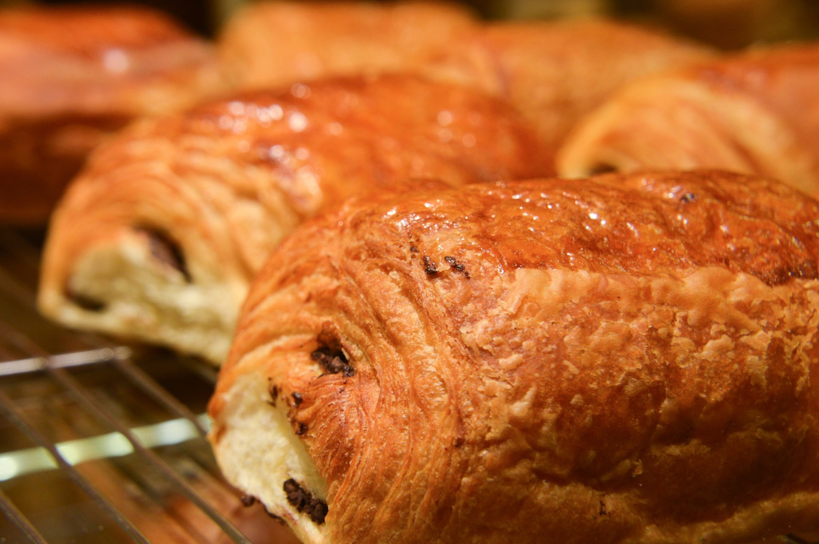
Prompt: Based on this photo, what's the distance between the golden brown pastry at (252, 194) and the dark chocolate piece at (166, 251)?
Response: 0.9 inches

